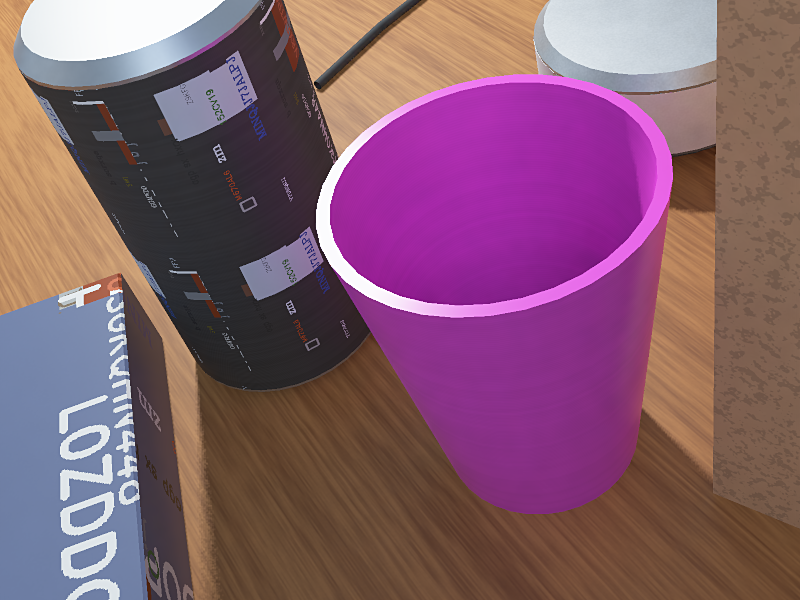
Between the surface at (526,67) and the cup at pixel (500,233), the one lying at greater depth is the surface at (526,67).
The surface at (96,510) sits 0.242 metres from the camera.
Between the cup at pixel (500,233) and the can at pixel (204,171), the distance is 0.077 metres.
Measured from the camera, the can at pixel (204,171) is 0.235 metres away.
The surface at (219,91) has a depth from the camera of 0.224 metres.
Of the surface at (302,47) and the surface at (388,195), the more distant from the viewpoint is the surface at (302,47).
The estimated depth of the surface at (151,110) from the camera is 0.220 metres.
